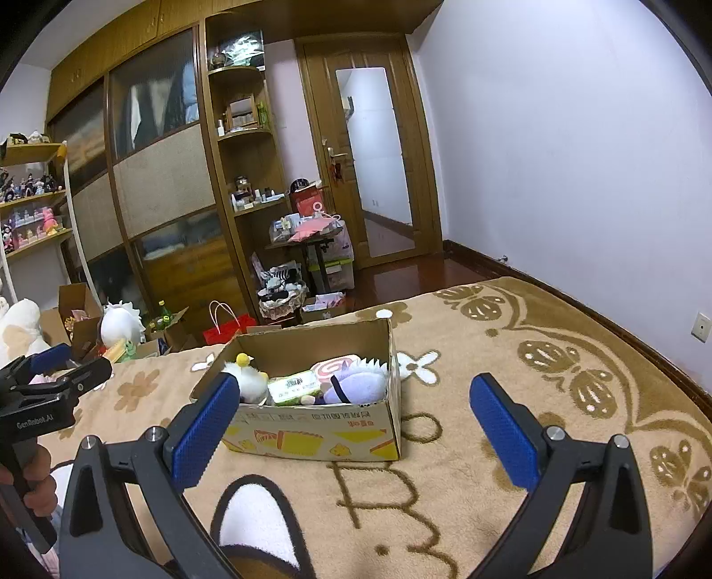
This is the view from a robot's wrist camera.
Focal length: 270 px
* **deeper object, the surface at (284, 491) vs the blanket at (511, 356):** The blanket at (511, 356).
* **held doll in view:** Nope.
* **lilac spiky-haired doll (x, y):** (358, 382)
